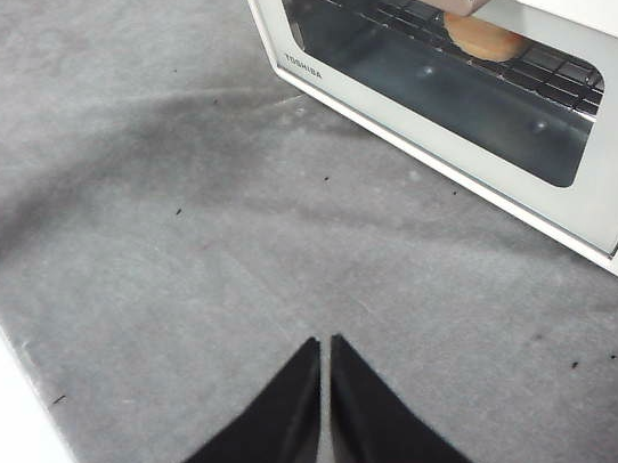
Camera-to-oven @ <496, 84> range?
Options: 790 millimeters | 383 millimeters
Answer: 383 millimeters
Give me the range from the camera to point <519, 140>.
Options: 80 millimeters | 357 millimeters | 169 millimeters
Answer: 357 millimeters
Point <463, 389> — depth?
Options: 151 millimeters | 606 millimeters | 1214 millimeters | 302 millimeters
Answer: 302 millimeters
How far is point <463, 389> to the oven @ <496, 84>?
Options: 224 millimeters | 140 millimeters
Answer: 224 millimeters
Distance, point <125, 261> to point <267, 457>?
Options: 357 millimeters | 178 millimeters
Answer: 357 millimeters
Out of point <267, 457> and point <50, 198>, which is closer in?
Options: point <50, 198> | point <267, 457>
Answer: point <267, 457>
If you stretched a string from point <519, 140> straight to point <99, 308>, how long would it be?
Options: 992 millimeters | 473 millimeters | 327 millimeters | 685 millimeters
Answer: 327 millimeters
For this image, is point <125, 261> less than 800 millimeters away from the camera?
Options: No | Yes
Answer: Yes
